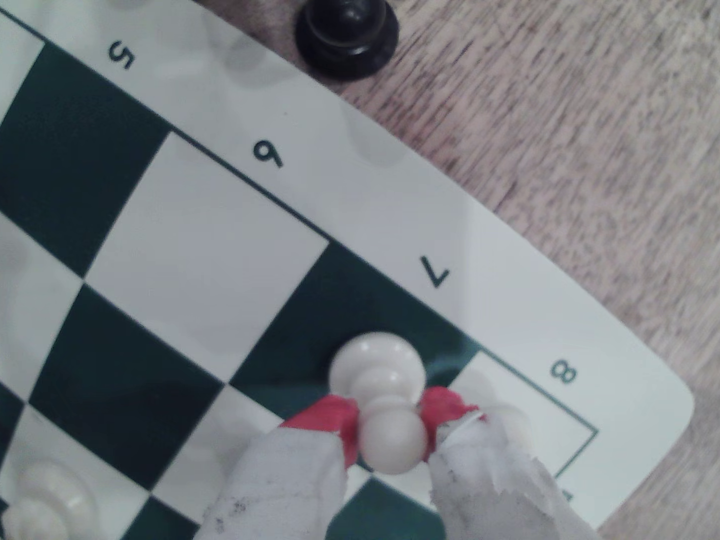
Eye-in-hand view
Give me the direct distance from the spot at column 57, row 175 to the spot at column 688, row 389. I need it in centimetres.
About 14.8 cm
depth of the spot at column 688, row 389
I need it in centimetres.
About 12.5 cm
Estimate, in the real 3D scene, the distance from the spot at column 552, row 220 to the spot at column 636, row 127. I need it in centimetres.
About 2.7 cm
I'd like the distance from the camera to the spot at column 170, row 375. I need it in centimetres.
About 12.1 cm
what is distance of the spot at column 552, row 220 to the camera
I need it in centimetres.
About 11.6 cm
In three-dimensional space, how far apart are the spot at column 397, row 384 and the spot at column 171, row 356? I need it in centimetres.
About 4.6 cm
